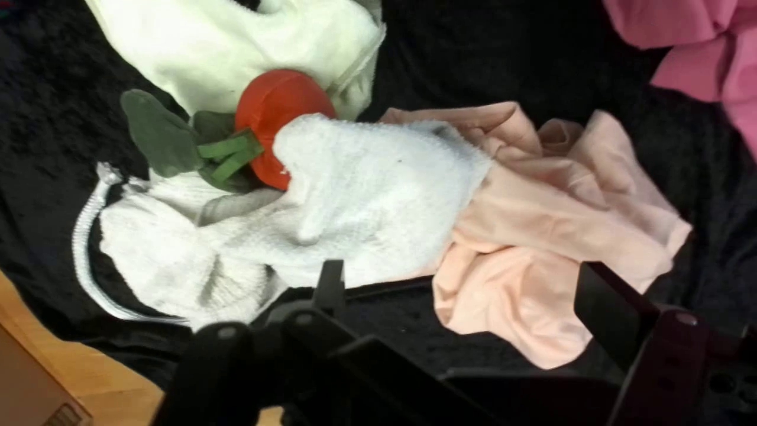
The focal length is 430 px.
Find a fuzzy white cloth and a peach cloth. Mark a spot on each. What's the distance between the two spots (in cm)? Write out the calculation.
Fuzzy white cloth: at (377, 196), depth: about 28.6 cm
Peach cloth: at (569, 206), depth: about 27.7 cm
Offset across the image: about 12.3 cm
Depth offset = 28.6 - 27.7 = 0.9 cm
Total distance = sqrt(offset across the image^2 + depth offset^2) = sqrt(12.3^2 + 0.9^2) = 12.3 cm
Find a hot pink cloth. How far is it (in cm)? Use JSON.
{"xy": [708, 67], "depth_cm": 28.6}
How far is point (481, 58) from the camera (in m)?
0.323
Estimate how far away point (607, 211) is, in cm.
27.7
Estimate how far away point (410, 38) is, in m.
0.325
